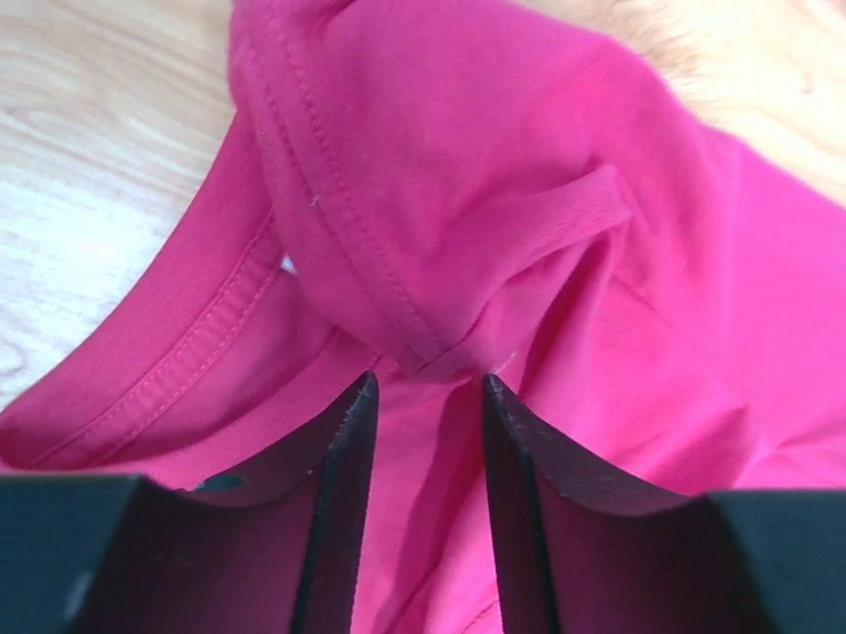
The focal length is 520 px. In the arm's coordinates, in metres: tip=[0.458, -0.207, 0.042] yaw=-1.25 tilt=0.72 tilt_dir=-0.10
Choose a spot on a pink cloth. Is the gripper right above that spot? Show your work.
Pink cloth: pixel (489, 194)
Spot straight below the gripper: (426, 390)
Gap right in the image ≈ 0.017 m
Gap up in the image ≈ 0.055 m
Image right, in the arm's axes = (cos(yaw), sin(yaw)) = (cos(-1.25), sin(-1.25)) = (0.315, -0.949)
Image up, in the arm's axes = (-sin(yaw), cos(yaw)) = (0.949, 0.315)
Move = gap right · image right + gap up · image up = 0.017 · (0.315, -0.949) + 0.055 · (0.949, 0.315) = (0.058, 0.001) m
Goal = tip + move = (0.458, -0.207) + (0.058, 0.001) = (0.516, -0.206) m
Distance to move = √(0.058² + 0.001²) = 0.058 m
Lined up (within 0.02 m)? 0.058 ≥ 0.02, so no
